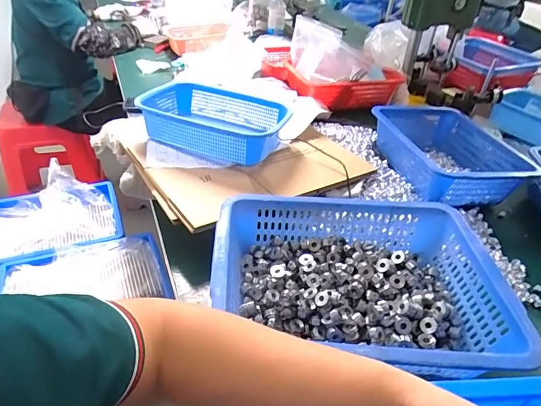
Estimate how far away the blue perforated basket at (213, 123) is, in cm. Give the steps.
Endpoints: (134, 104), (279, 141)
Real size ≈ 30.7 cm
Apparent size = sqrt((279 - 134)^2 + (141 - 104)^2) = 150 px
Focal length ≈ 390 px
Depth = focal length * real size / apparent size = 390 * 30.7 / 150 = 79.8 cm
